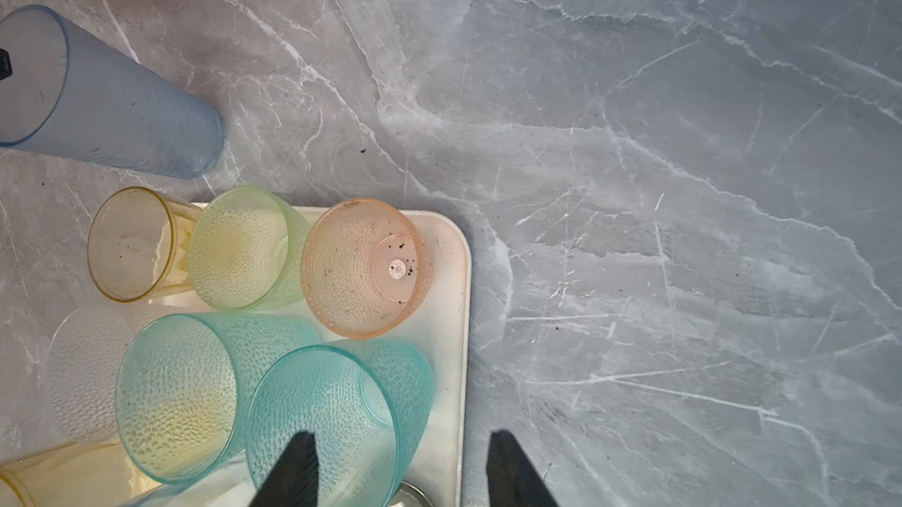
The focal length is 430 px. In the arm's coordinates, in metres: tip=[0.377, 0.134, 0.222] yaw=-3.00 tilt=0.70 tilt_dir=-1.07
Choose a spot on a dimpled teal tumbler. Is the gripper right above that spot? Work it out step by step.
Dimpled teal tumbler: pixel (350, 392)
Spot straight below the gripper: (493, 344)
Error right in the image ≈ -0.055 m
Error up in the image ≈ -0.008 m
Image right, in the arm's axes = (cos(yaw), sin(yaw)) = (cos(-3.00), sin(-3.00)) = (-0.990, -0.141)
Image up, in the arm's axes = (-sin(yaw), cos(yaw)) = (0.141, -0.990)
Move = error right × image right + error up × image up = -0.055 × (-0.990, -0.141) + (-0.008) × (0.141, -0.990) = (0.053, 0.016) m
Goal = tip + move = (0.377, 0.134) + (0.053, 0.016) = (0.430, 0.150) m
Distance to move = √(0.053² + 0.016²) = 0.055 m
Lined up (within 0.02 m)? 0.055 ≥ 0.02, so no
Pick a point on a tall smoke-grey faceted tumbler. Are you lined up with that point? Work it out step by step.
Tall smoke-grey faceted tumbler: pixel (80, 102)
Spot straight below the gripper: (493, 344)
Error right in the image ≈ -0.222 m
Error up in the image ≈ 0.138 m
Image right, in the arm's axes = (cos(yaw), sin(yaw)) = (cos(-3.00), sin(-3.00)) = (-0.990, -0.141)
Image up, in the arm's axes = (-sin(yaw), cos(yaw)) = (0.141, -0.990)
Move = error right × image right + error up × image up = -0.222 × (-0.990, -0.141) + 0.138 × (0.141, -0.990) = (0.239, -0.105) m
Goal = tip + move = (0.377, 0.134) + (0.239, -0.105) = (0.616, 0.029) m
Distance to move = √(0.239² + (-0.105)²) = 0.261 m
Lined up (within 0.02 m)? 0.261 ≥ 0.02, so no
